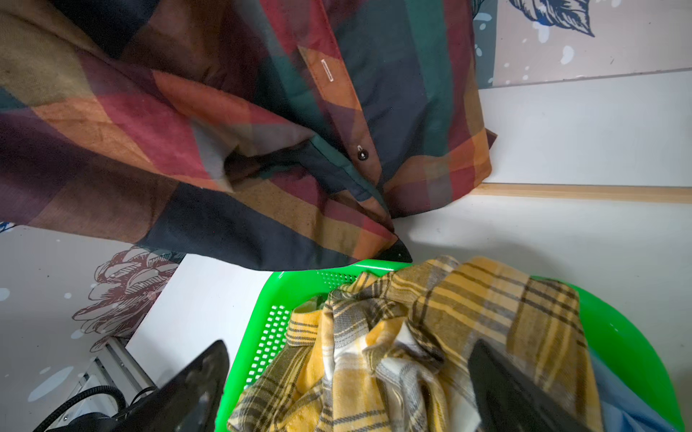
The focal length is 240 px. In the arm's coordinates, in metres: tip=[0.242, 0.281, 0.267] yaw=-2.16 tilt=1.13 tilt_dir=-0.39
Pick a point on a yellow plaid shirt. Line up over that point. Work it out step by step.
Yellow plaid shirt: at (431, 337)
Where the gripper would land: (400, 374)
Offset right in the picture ~ 0.024 m
Offset up in the picture ~ 0.024 m
Picture right, in the arm's axes = (cos(yaw), sin(yaw)) = (cos(-2.16), sin(-2.16)) = (-0.556, -0.831)
Picture up, in the arm's axes = (-sin(yaw), cos(yaw)) = (0.831, -0.556)
Move = offset right * picture right + offset up * picture up = 0.024 * (-0.556, -0.831) + 0.024 * (0.831, -0.556) = (0.007, -0.033) m
New position = tip + move = (0.242, 0.281) + (0.007, -0.033) = (0.249, 0.248) m
Length of the move = sqrt(0.007**2 + (-0.033)**2) = 0.034 m
Lined up to begin with (within 0.02 m)? 0.034 >= 0.02, so no
